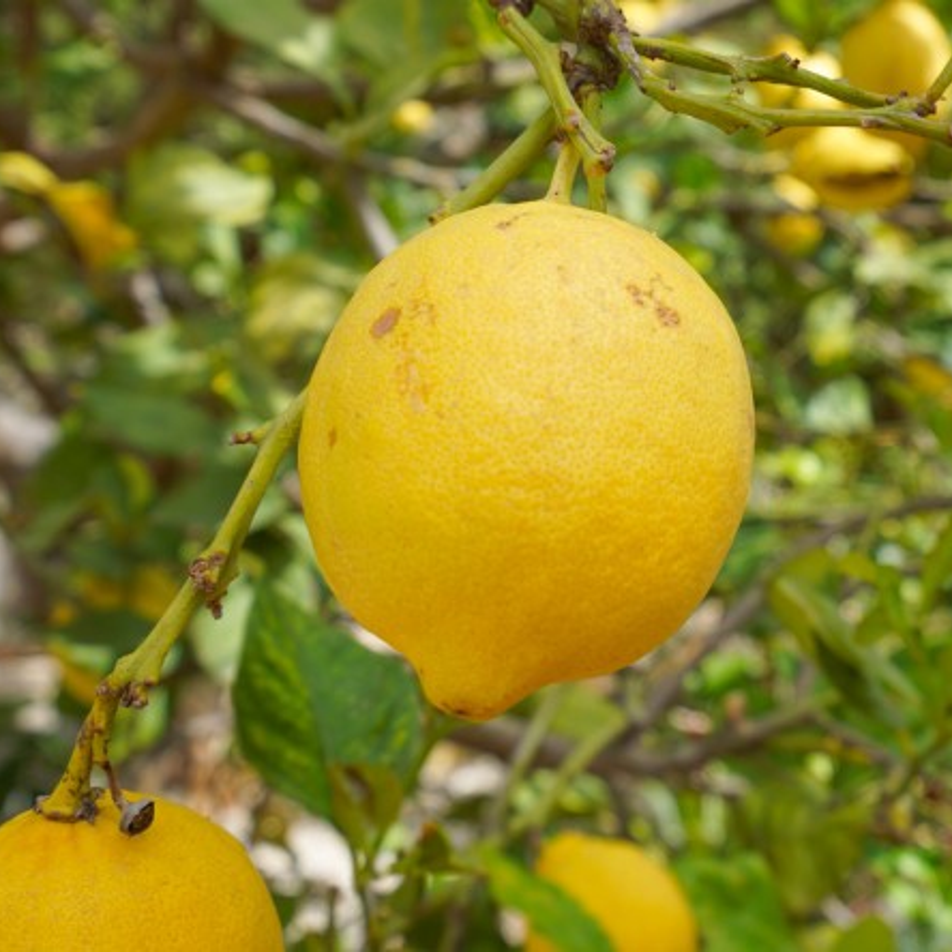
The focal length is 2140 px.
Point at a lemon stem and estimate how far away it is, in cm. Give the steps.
Pixel: (168, 625)
Endpoints: (52, 817), (305, 393)
Size in the image = √((305 − 52)² + (817 − 393)²) = 494 px
Physical size ≈ 7.9 cm
Distance = focal length × physical size ÷ size in the image = 2140 × 7.9 ÷ 494 = 34.2 cm
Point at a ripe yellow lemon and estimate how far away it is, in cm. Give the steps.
Pixel: (526, 451)
Endpoints: (453, 712), (590, 215)
Size in the image = √((590 − 453)² + (712 − 215)²) = 516 px
Physical size ≈ 8.1 cm
Distance = focal length × physical size ÷ size in the image = 2140 × 8.1 ÷ 516 = 33.6 cm
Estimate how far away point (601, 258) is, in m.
0.341
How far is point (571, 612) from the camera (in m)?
0.343
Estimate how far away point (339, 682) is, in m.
0.466
